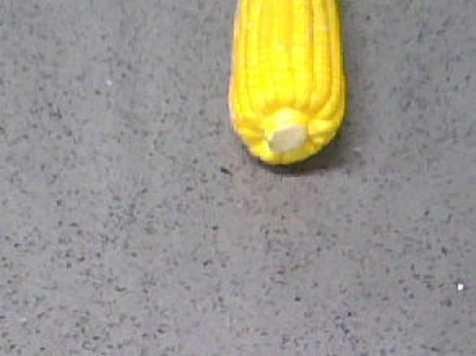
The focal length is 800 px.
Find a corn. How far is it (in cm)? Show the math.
Position in the image: (289, 75)
Endpoints: (234, 33), (340, 33)
Size in the image = 340 - 234 = 106 px
Actual size ≈ 4.7 cm
Depth = focal length × actual size / size in the image = 800 × 4.7 / 106 = 35.5 cm
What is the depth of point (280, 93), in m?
0.33
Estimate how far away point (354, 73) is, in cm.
39.6
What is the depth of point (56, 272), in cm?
32.2
